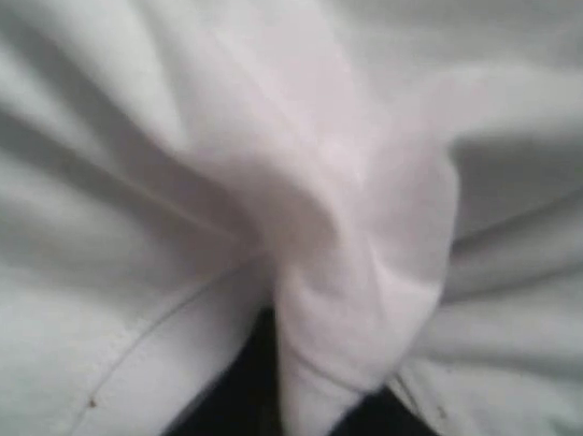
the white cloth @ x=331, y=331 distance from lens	10.3 centimetres
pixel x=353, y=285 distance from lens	10.6 centimetres
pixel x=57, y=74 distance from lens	9.7 centimetres
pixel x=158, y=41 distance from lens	9.6 centimetres
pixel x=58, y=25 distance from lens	9.3 centimetres
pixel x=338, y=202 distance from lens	10.5 centimetres
